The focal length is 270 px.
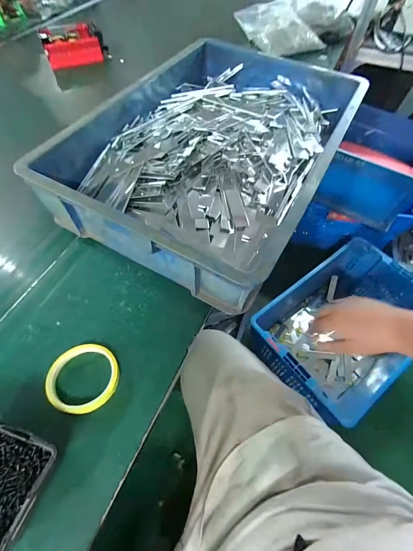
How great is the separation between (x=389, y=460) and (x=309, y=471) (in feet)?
1.481

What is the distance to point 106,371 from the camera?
0.386m

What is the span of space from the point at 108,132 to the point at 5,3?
1.102 meters

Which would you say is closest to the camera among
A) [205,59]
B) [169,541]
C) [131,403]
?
[131,403]

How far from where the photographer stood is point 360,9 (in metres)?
0.989

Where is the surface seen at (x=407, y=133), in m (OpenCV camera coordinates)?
(0.845, -0.596, 1.152)

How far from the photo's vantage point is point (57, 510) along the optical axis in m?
0.312

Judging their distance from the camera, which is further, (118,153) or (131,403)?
(118,153)

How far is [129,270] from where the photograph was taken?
0.482m

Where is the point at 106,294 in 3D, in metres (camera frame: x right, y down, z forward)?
(-0.165, 0.031, 0.455)

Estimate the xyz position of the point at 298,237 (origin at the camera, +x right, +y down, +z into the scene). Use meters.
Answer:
(0.409, -0.168, 1.222)

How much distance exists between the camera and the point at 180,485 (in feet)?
1.603

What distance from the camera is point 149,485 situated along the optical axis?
470mm

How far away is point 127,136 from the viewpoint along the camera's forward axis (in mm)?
549

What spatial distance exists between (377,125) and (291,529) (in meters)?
1.465

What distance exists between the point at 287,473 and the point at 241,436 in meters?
0.083

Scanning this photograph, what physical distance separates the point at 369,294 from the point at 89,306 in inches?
44.61

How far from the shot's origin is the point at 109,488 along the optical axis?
32.5 centimetres

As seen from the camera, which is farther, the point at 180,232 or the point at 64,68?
the point at 64,68

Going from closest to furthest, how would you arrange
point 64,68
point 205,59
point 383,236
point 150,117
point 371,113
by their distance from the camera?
point 150,117, point 205,59, point 64,68, point 371,113, point 383,236

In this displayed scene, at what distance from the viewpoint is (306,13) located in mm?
1019

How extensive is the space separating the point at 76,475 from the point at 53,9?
1676mm

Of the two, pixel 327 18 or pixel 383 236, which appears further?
pixel 383 236
